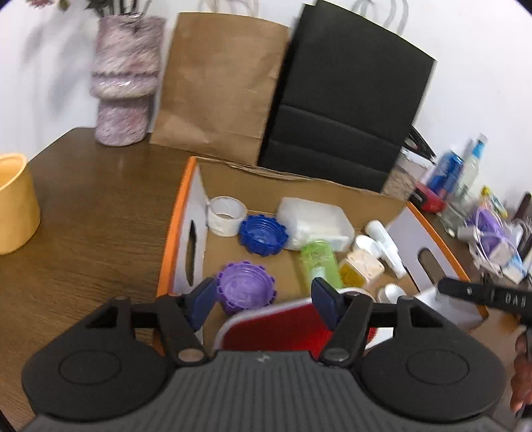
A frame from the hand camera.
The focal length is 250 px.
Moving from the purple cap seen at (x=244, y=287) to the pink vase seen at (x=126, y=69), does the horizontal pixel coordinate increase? no
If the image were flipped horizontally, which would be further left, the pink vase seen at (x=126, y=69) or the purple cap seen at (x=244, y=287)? the purple cap
